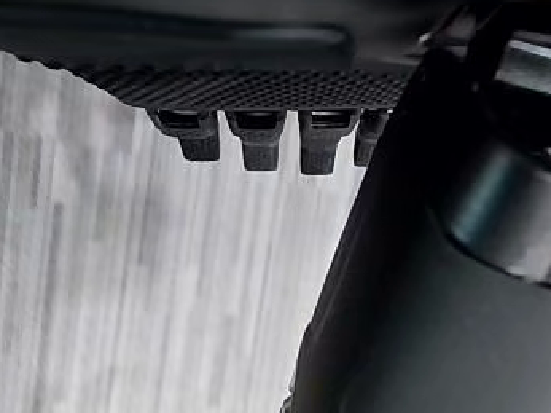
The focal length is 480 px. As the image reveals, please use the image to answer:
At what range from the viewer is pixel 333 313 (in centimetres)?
7.2

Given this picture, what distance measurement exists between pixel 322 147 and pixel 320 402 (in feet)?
0.363

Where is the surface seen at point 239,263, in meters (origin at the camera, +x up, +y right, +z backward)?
(-0.106, -0.066, -0.886)

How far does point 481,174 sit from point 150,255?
73.4cm

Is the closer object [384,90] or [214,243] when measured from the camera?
[384,90]

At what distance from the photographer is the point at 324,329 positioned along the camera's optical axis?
7.4 cm

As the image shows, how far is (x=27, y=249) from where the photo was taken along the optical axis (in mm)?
619

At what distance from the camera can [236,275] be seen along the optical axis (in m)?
0.888

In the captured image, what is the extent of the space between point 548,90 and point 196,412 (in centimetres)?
92.9

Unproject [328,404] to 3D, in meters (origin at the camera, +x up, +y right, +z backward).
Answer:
(-0.030, 0.008, -0.073)

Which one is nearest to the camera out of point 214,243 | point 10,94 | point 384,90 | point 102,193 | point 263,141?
point 384,90

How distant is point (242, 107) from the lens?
0.104m

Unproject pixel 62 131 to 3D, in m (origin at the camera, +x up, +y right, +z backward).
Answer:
(0.094, -0.268, -0.619)

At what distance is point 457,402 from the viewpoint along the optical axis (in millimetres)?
64

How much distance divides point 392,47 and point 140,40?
0.034 m

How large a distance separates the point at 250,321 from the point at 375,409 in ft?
2.931

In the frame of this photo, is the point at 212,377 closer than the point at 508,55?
No

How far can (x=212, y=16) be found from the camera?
5.9 cm

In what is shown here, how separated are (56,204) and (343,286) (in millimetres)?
634

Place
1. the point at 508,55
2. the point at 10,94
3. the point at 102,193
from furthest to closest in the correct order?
the point at 102,193 > the point at 10,94 > the point at 508,55

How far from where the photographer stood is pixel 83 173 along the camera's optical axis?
0.650 metres

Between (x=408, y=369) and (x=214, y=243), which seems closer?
(x=408, y=369)

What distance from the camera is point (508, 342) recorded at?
59 millimetres
